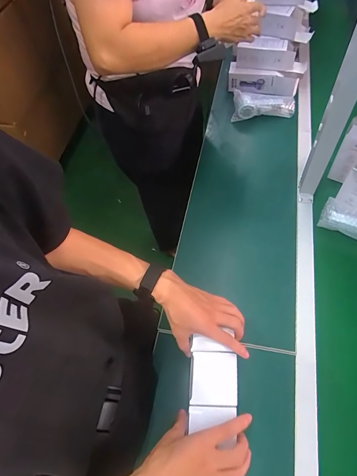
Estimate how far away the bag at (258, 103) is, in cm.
101.6
